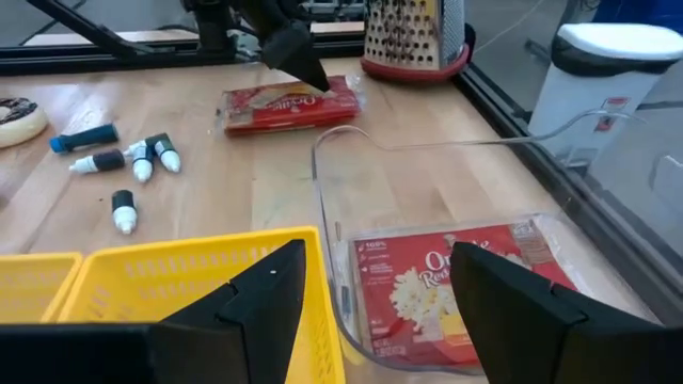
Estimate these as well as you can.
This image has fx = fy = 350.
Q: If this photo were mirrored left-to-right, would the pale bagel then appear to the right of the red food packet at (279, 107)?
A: yes
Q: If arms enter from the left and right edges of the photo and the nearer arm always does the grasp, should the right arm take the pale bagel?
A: no
